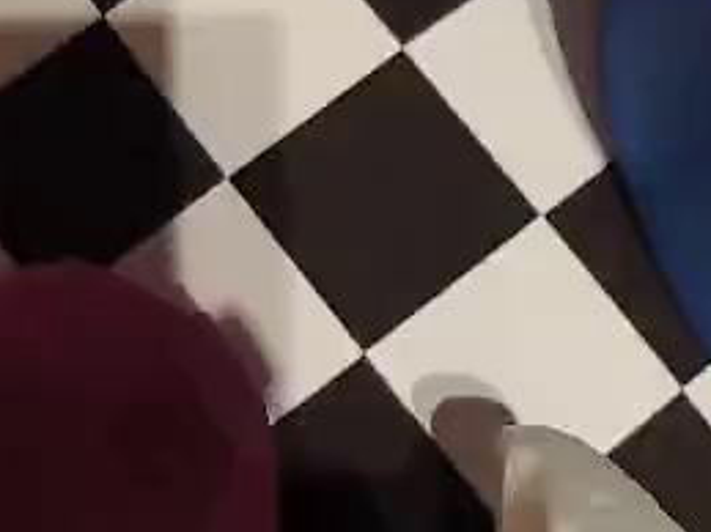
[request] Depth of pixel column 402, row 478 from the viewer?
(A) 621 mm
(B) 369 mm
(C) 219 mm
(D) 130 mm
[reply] D
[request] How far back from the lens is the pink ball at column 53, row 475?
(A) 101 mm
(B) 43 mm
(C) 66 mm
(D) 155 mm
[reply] A
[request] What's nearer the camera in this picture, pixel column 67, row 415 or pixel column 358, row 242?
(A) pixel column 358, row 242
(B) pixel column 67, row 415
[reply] B
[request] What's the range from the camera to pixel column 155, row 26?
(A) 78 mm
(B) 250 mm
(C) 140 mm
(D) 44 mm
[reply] C
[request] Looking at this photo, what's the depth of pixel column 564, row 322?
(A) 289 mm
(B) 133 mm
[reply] B
